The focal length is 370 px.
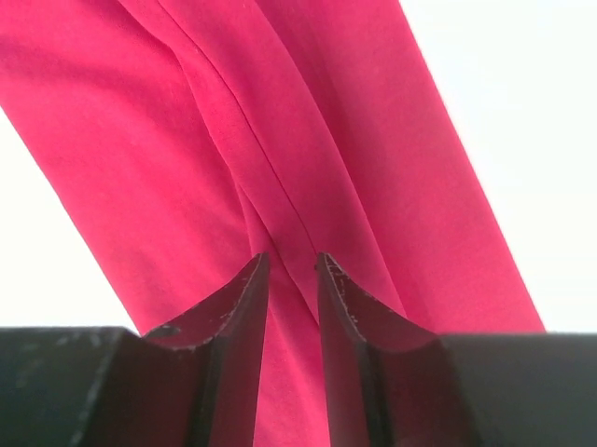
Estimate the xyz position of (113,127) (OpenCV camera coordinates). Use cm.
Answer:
(-8.8, -4.6, 16.9)

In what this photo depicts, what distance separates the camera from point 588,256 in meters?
0.176

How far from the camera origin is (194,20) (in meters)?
0.152

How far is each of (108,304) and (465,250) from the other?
0.602 feet

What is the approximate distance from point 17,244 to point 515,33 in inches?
9.90

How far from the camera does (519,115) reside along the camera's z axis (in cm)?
16.5

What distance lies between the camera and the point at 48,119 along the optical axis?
0.548ft

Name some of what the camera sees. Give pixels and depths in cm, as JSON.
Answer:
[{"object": "pink cloth", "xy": [187, 140], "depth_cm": 17.0}]

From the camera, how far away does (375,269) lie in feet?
0.584

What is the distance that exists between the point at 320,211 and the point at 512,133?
0.316ft

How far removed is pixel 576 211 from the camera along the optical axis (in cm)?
17.2

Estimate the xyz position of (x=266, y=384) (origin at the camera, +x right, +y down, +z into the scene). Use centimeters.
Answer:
(-1.8, 8.1, 18.3)

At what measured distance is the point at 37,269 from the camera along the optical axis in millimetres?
176

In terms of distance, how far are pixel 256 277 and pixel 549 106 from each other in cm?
15.3

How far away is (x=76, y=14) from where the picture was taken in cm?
15.7
